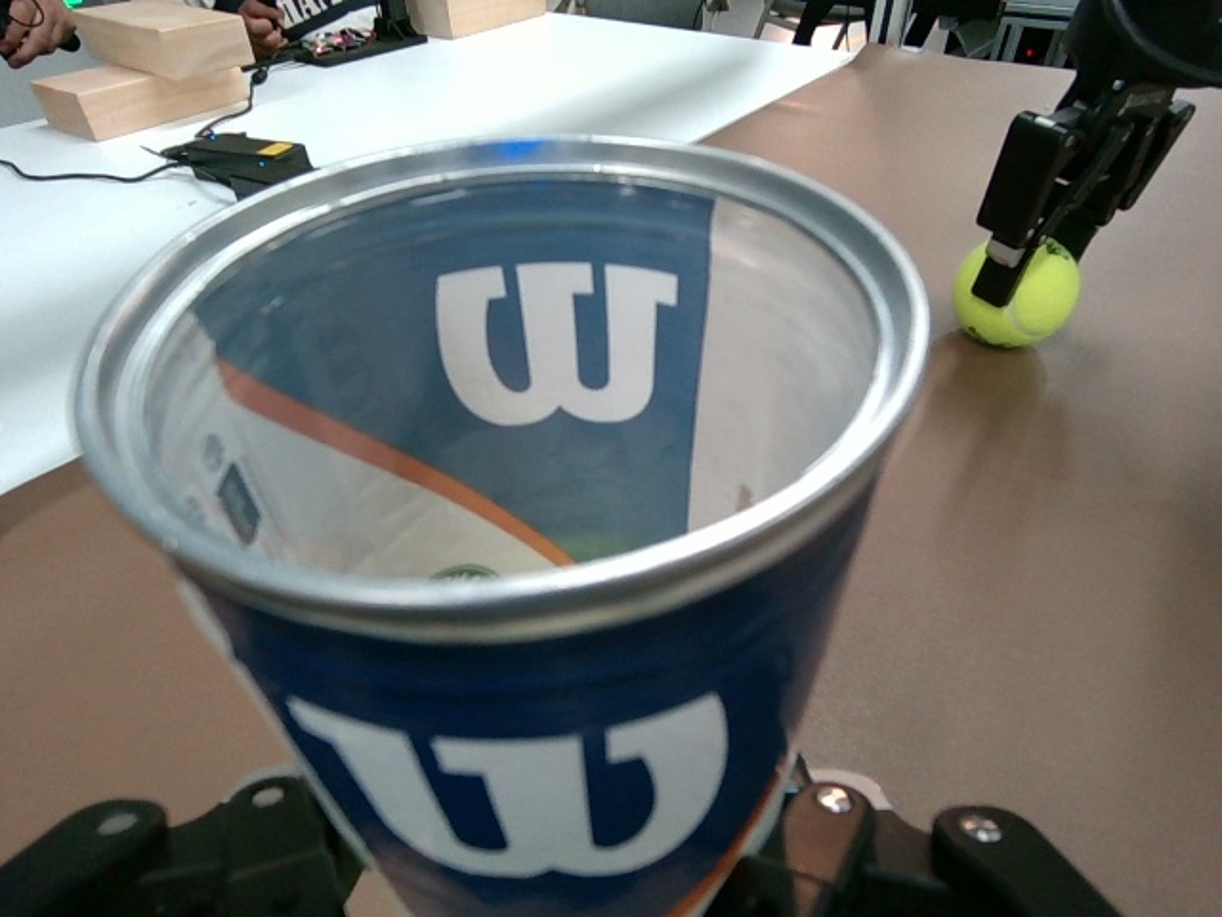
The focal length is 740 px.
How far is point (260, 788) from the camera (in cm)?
11.3
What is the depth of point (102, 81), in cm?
80.7
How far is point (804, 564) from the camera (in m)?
0.07
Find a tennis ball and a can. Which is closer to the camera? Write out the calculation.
Tennis ball: pixel (1045, 297), depth ≈ 41.5 cm
Can: pixel (493, 434), depth ≈ 14.8 cm
Comparison: 14.8 < 41.5
Closer to the camera: can
